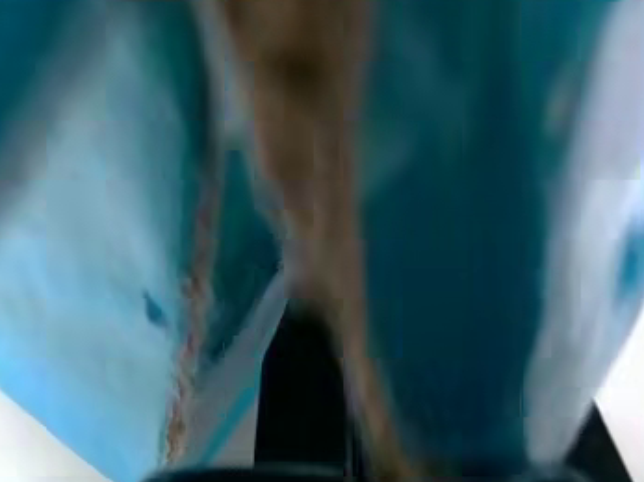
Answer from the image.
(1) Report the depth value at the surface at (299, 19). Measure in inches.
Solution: 2.5
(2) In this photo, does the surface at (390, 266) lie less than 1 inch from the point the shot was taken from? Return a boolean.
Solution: False
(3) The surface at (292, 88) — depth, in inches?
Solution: 2.6
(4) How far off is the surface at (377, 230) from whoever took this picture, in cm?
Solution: 7.0
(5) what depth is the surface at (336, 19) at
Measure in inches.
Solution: 2.5
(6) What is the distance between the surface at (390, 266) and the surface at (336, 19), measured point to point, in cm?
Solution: 2.4
